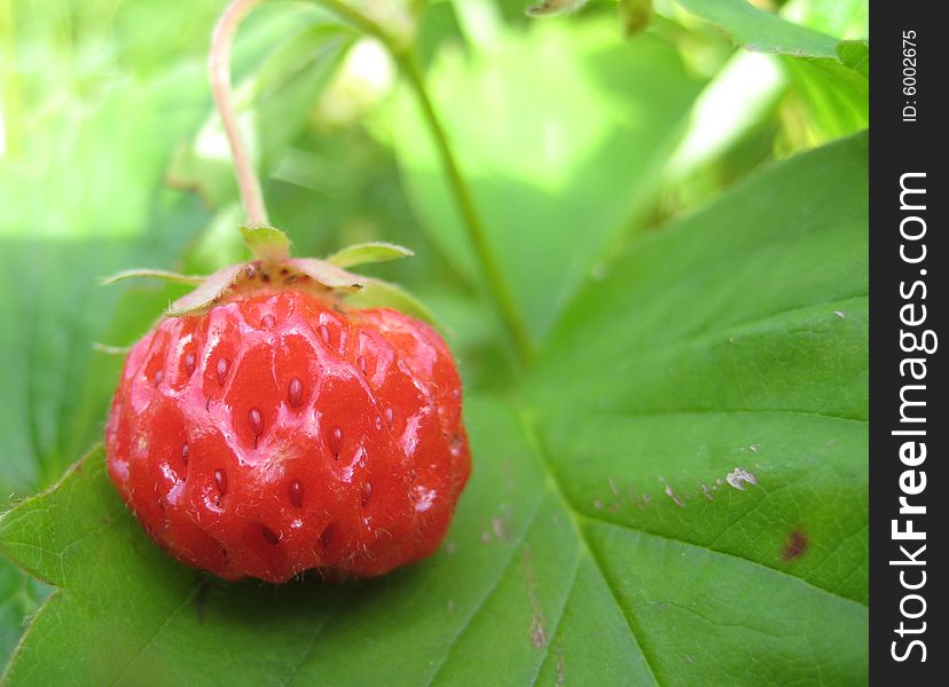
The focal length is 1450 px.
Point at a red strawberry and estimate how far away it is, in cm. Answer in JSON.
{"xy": [288, 431], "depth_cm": 5.8}
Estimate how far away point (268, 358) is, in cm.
5.9
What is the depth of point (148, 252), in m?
0.084
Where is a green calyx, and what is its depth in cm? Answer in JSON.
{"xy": [291, 275], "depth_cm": 6.3}
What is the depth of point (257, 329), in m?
0.059
